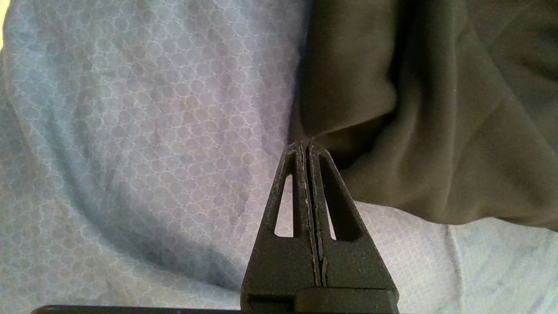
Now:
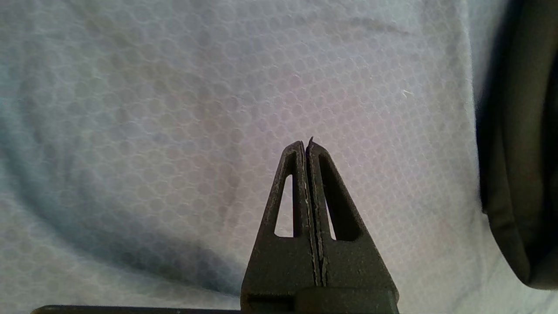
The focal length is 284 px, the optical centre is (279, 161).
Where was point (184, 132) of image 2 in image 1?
[205, 154]
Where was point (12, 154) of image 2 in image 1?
[66, 167]
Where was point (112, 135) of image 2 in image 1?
[146, 154]
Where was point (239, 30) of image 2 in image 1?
[255, 72]
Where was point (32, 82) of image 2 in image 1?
[86, 110]
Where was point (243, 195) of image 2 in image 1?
[250, 208]
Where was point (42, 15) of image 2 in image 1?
[99, 57]
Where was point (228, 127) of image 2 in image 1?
[241, 151]
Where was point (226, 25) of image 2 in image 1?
[245, 68]
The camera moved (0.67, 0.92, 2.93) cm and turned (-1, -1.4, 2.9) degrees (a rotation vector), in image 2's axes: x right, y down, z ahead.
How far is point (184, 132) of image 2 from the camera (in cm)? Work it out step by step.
Same point in image 1: (205, 154)
Lens distortion: small
Without the rotation = (205, 154) rotated by (1, 1.4, -2.9) degrees = (212, 153)
Parallax in x = 212 - 184 = 28 px
Pixels from centre = 212 - 279 = -67 px
Depth = (focal length * move right - pixels from centre * move ahead) / parallax = (284 * 0.67 - (-67) * 2.93) / 28 = (190.28 - (-196.31)) / 28 = 386.59 / 28 = 13.8 cm
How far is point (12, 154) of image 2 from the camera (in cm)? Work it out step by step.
Same point in image 1: (66, 167)
Lens distortion: small
Without the rotation = (66, 167) rotated by (1, 1.4, -2.9) degrees = (77, 172)
Parallax in x = 77 - 12 = 65 px
Pixels from centre = 77 - 279 = -202 px
Depth = (focal length * move right - pixels from centre * move ahead) / parallax = (284 * 0.67 - (-202) * 2.93) / 65 = (190.28 - (-591.86)) / 65 = 782.14 / 65 = 12.0 cm
